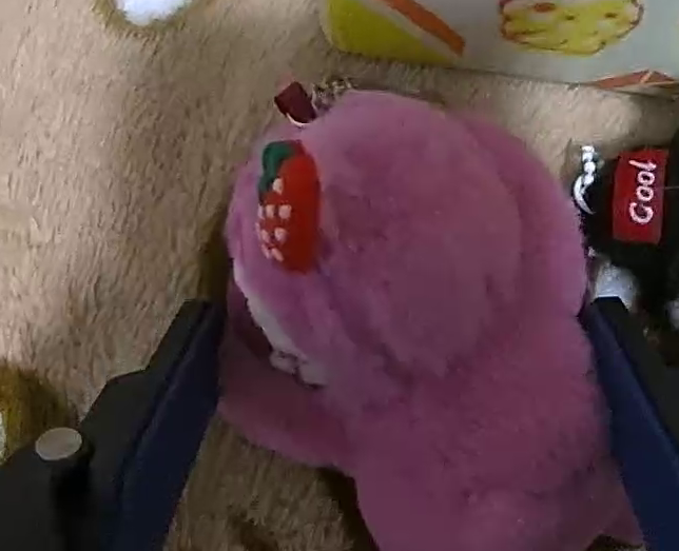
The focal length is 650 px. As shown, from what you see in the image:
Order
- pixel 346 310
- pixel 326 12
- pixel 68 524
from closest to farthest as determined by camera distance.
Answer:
pixel 68 524
pixel 346 310
pixel 326 12

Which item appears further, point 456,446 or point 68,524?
point 456,446

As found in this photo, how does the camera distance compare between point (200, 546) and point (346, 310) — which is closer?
point (346, 310)

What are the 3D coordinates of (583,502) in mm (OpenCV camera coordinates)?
(38, 38, 96)

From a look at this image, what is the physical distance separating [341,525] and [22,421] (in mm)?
73

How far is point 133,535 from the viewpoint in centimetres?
7.7

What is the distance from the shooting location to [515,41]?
12.3 centimetres

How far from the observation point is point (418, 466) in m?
0.100

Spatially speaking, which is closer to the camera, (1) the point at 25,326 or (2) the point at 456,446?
(2) the point at 456,446

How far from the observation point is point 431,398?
0.324 feet

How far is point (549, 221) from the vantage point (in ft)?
0.342

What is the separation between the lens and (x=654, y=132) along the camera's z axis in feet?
0.451

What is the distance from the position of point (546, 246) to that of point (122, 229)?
0.089 meters

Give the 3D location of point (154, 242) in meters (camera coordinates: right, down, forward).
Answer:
(-0.040, -0.006, 0.138)

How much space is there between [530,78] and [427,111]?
5.0 centimetres

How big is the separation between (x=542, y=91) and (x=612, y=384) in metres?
0.075

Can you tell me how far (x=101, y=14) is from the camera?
148 mm

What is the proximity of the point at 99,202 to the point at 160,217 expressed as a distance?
0.015 meters

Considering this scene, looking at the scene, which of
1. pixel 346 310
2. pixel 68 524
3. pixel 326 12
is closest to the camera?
pixel 68 524

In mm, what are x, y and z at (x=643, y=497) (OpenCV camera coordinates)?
(42, 34, 82)

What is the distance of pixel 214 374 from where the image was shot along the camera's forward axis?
0.368ft

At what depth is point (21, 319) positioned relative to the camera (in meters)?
0.136

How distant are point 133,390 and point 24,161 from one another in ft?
0.261
